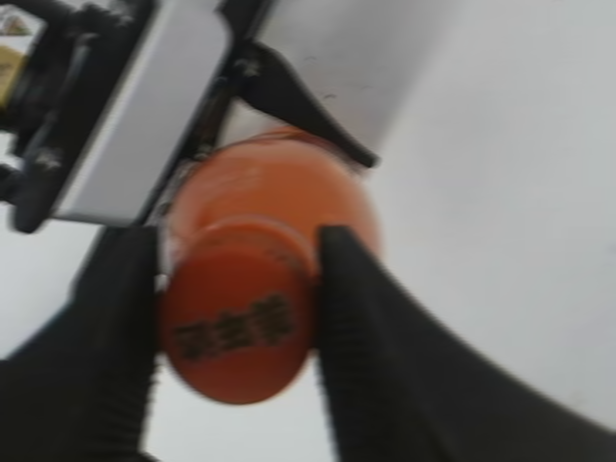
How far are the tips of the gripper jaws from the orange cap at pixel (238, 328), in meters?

0.016 m

